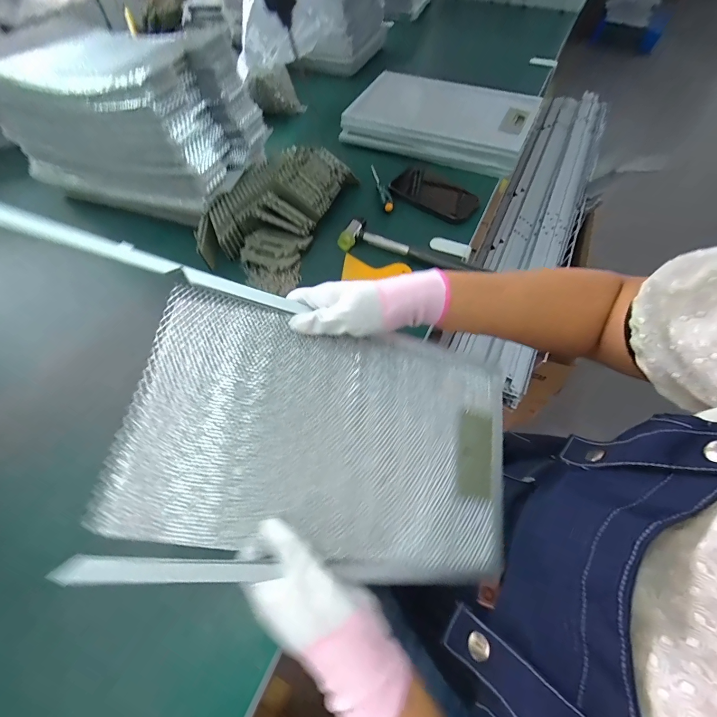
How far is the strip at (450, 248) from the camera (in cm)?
56.3
